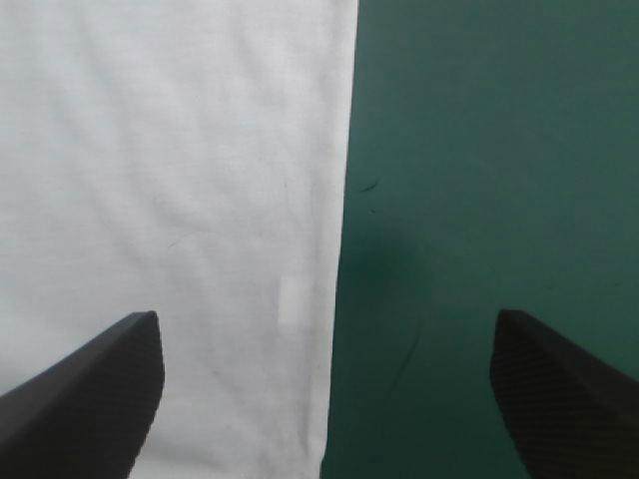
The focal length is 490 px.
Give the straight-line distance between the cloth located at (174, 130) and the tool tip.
Around 11.9 centimeters, I'd say.
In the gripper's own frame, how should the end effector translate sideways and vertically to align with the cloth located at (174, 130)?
The gripper should go 6.0 centimeters left and 3.5 centimeters up.
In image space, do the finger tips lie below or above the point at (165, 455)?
The finger tips appear above the point at (165, 455) in the photo.
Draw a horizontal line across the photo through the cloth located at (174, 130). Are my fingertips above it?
No.
